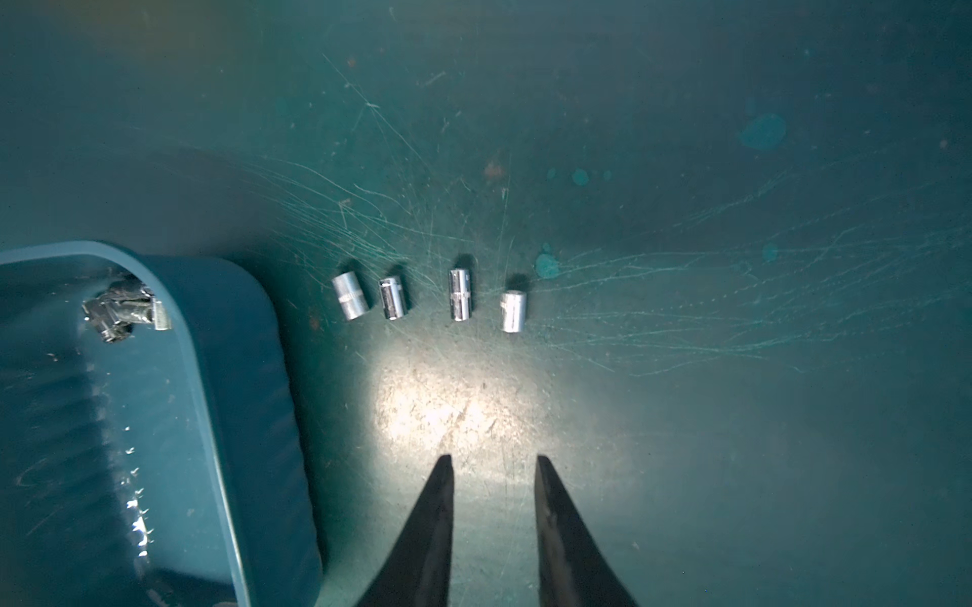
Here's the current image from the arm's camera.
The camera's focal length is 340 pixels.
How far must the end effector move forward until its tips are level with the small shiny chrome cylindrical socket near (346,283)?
~104 mm.
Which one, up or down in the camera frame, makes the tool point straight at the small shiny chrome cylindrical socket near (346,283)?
Up.
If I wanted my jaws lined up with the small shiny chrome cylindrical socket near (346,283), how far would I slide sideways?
Left: 76 mm.
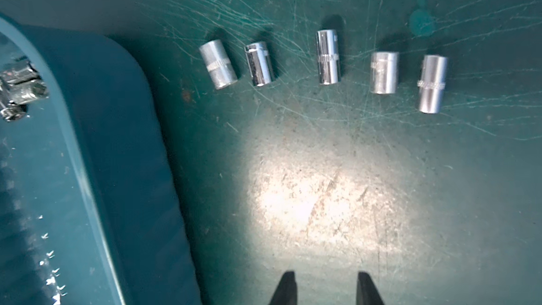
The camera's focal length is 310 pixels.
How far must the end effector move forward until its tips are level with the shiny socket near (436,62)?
~78 mm.
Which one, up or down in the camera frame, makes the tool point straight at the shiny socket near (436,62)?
Up.
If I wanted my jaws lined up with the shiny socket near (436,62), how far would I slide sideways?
Right: 53 mm.
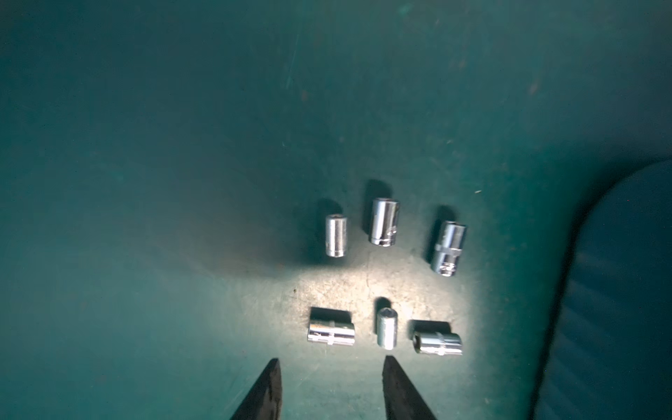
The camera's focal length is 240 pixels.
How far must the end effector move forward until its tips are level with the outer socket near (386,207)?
~39 mm.
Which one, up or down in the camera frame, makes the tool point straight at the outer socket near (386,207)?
Up.
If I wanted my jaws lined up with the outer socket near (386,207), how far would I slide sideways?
Right: 25 mm.
